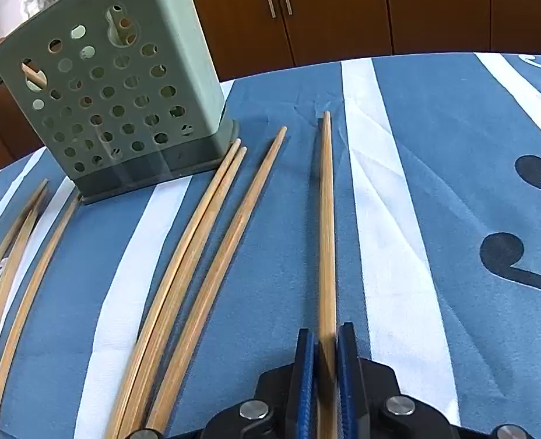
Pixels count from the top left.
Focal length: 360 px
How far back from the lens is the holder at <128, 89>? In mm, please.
Looks like 195 millimetres.
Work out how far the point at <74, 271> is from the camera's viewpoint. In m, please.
0.206 metres from the camera.
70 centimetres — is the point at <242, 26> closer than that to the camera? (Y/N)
N
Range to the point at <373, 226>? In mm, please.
164 millimetres or so.
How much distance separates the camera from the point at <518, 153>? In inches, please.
Roughly 6.8 inches from the viewpoint.
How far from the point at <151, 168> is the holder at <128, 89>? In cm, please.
Around 6.1 centimetres.
